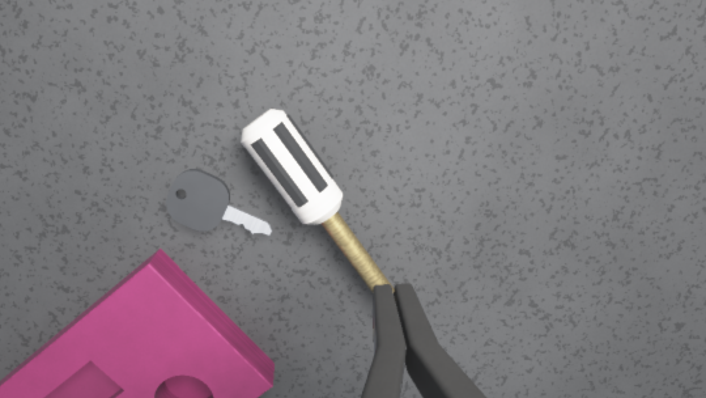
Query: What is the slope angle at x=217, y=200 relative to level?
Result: ~0 degrees
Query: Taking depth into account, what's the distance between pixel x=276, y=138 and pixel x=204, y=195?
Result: ~4 cm
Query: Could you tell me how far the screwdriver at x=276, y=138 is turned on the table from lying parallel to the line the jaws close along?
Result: ~56 degrees
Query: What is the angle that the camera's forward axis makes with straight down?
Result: ~17 degrees
